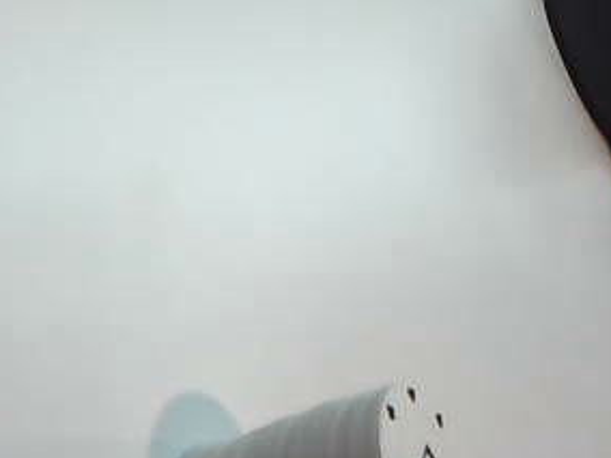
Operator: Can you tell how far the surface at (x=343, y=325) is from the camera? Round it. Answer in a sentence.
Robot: From the viewpoint of this photo, the surface at (x=343, y=325) is 31 cm away.
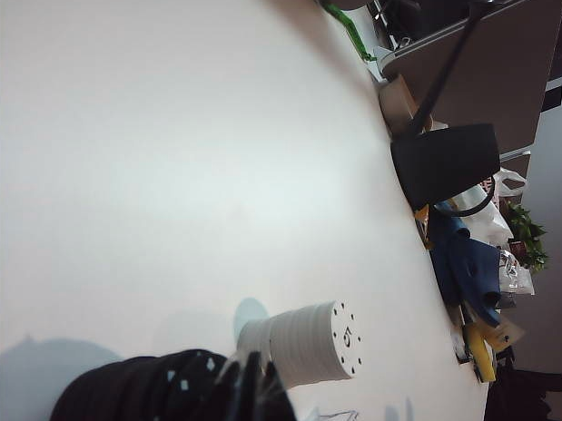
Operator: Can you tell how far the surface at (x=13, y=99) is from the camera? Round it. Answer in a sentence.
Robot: From the viewpoint of this photo, the surface at (x=13, y=99) is 15 cm away.
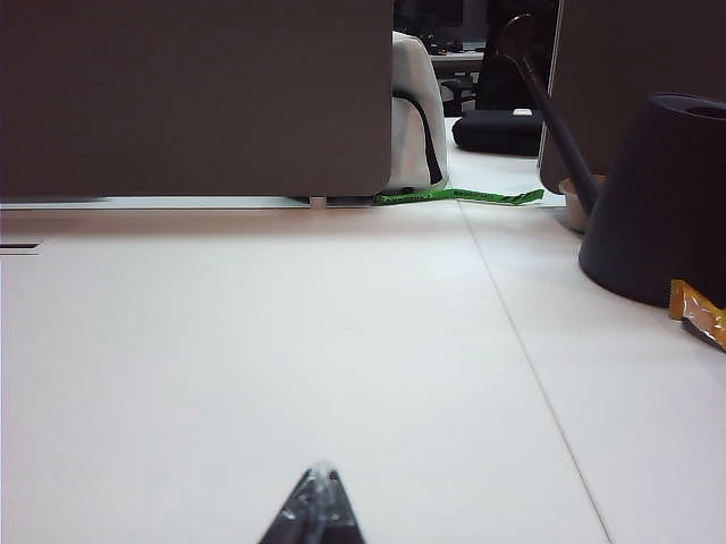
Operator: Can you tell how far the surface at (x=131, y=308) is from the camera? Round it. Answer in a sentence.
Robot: From the viewpoint of this photo, the surface at (x=131, y=308) is 48 cm away.
